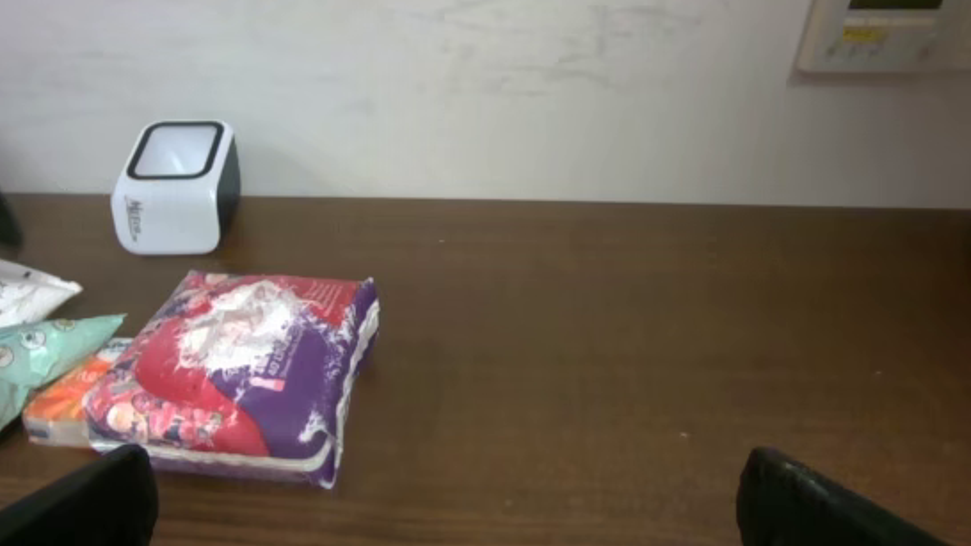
Are both of these false from the camera's view: 'the red-and-purple pack is left of the gripper' and 'the gripper is right of the red-and-purple pack'? No
If I rotate the picture 90 degrees clockwise, is the gripper above or below the red-and-purple pack? Below
